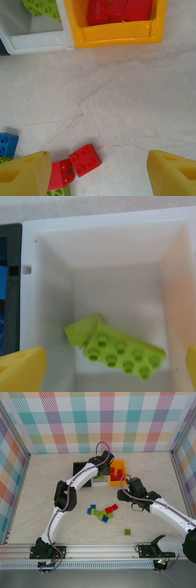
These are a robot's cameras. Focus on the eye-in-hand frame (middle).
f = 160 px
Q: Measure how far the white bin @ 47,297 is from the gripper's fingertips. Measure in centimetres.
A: 6.4 cm
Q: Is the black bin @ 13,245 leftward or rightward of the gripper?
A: left
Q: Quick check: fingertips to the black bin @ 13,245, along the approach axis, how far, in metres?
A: 0.039 m
